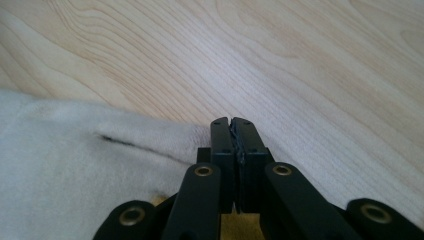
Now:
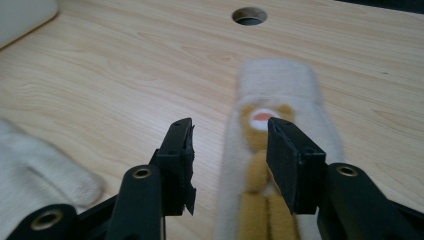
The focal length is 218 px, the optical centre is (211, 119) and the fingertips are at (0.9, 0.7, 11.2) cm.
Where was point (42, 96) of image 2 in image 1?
[108, 38]
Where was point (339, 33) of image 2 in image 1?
out of view
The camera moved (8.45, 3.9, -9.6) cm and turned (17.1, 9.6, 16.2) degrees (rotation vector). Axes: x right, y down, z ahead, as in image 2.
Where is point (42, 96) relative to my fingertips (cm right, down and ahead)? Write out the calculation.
Match in image 1: (108, 38)
Lens distortion: small
Corrected for the turn = (108, 38) rotated by (-17.1, -9.6, -16.2) degrees = (54, 140)
Shift in y = 140 - 96 = 44 px
Pixels from centre = 140 - 119 = 21 px
Depth = (focal length * move down - pixels from centre * move ahead) / shift = (218 * 3.9 - 21 * (-9.6)) / 44 = (850.2 - (-201.6)) / 44 = 1051.8 / 44 = 23.9 cm
Right of the camera ~ -18.7 cm
Down from the camera ~ -2.6 cm
From the fingertips = (right, down, depth) - fingertips = (-18.7, -2.6, 23.9) - (0.9, 0.7, 11.2) = (-19.6, -3.3, 12.7) cm
Between the fingers? no
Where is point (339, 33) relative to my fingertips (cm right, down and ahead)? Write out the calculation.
Match in image 1: out of view, so can't triangulate
Estimated depth ~ 27.1 cm
Right of the camera ~ 16.1 cm
Down from the camera ~ -10.8 cm
From the fingertips = (right, down, depth) - fingertips = (16.1, -10.8, 27.1) - (0.9, 0.7, 11.2) = (15.2, -11.5, 15.9) cm
Between the fingers? no
